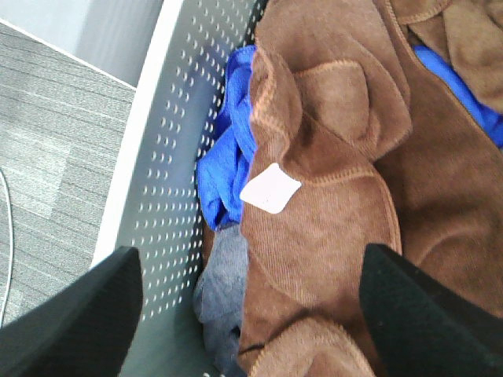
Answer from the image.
**Distance the end effector must still advance to draw level with the blue cloth at (224, 168)?
(A) 159 mm
(B) 76 mm**
A

**If the jaws kept going straight ahead, would they pass within 10 mm of the blue cloth at (224, 168)?
(A) No
(B) Yes**
A

**To point my fingers straight at the brown towel at (464, 29), up or down in my image?
(A) down
(B) up**
B

